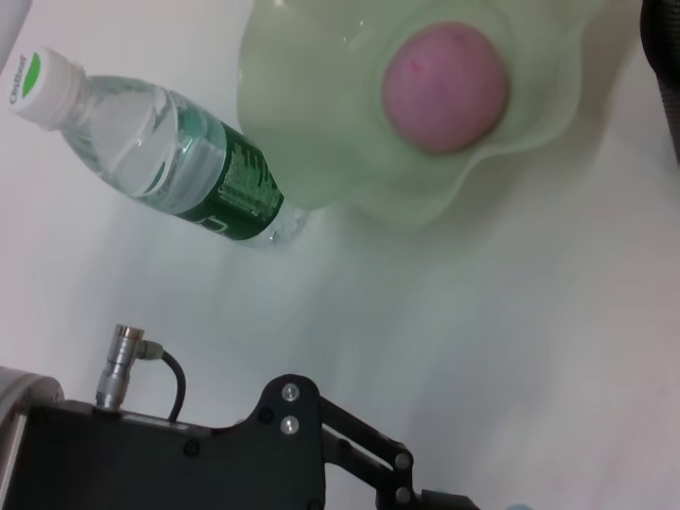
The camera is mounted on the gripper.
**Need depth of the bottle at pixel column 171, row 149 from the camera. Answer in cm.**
31.7 cm

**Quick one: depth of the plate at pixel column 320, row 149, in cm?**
37.3 cm

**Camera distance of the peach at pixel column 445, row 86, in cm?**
32.1 cm

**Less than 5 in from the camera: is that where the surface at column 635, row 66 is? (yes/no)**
no

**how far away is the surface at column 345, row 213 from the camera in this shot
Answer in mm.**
390 mm

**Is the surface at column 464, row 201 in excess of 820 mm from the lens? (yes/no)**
no

